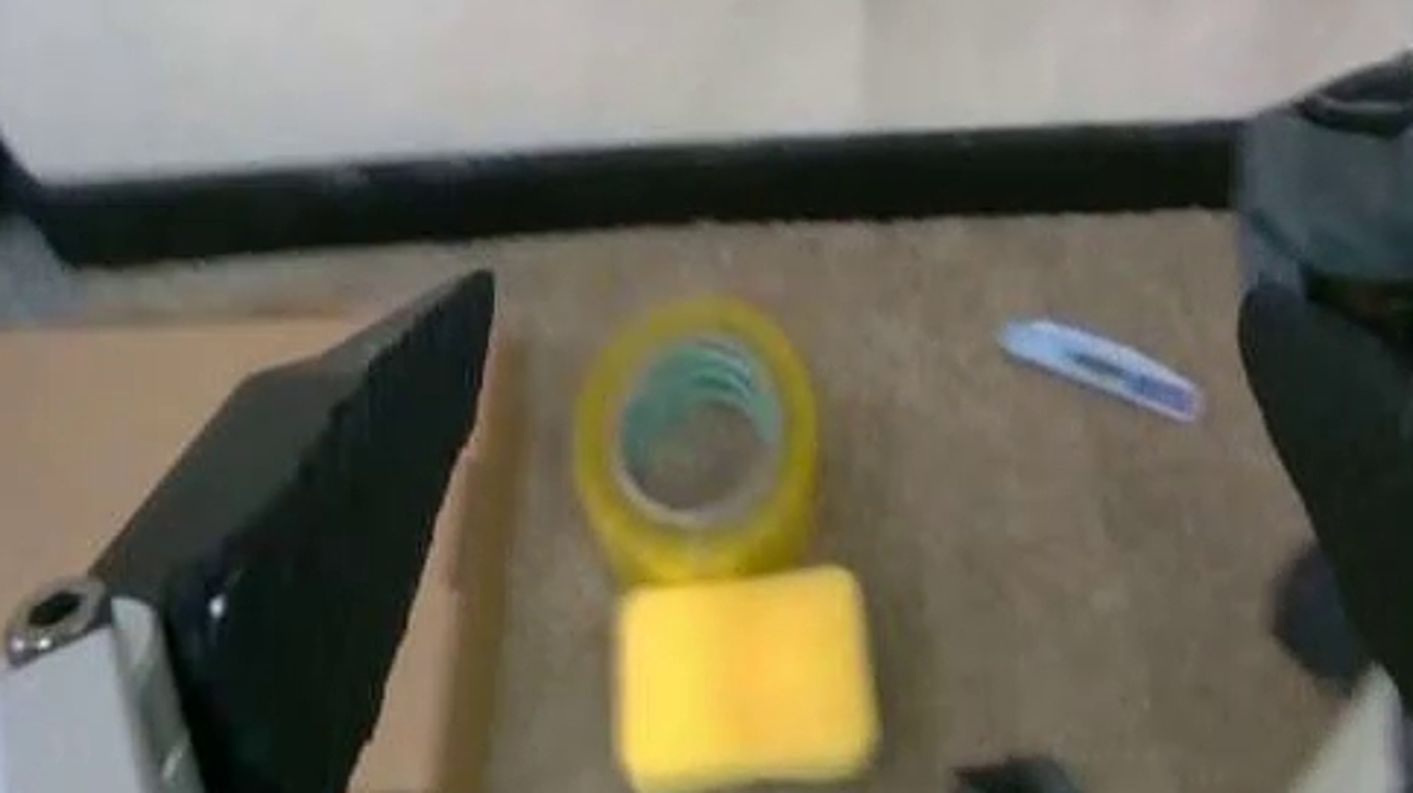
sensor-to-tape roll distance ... 50 cm
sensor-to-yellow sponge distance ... 43 cm
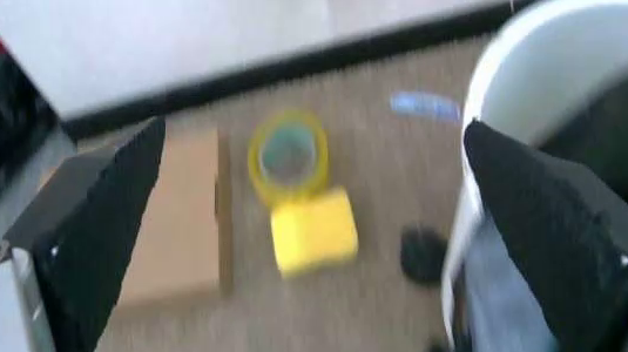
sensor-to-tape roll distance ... 60 cm
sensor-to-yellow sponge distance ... 52 cm
